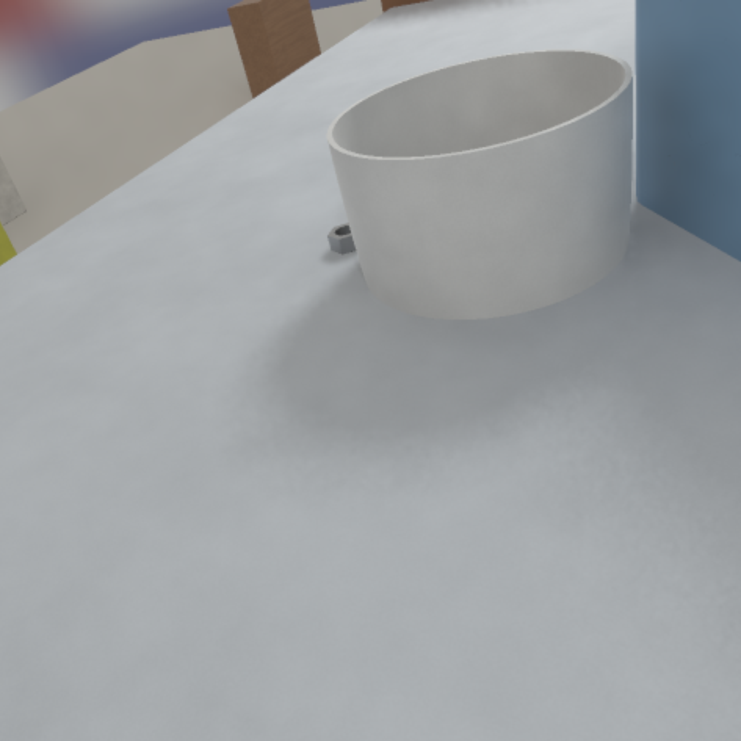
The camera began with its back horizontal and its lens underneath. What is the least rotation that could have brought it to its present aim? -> 56°
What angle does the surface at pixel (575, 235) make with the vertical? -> 2°
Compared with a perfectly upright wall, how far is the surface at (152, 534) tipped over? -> 90°
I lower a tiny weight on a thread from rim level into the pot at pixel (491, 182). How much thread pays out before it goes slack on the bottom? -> 60 millimeters
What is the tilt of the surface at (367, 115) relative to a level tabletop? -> 90°
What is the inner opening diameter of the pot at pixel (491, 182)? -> 112 millimeters
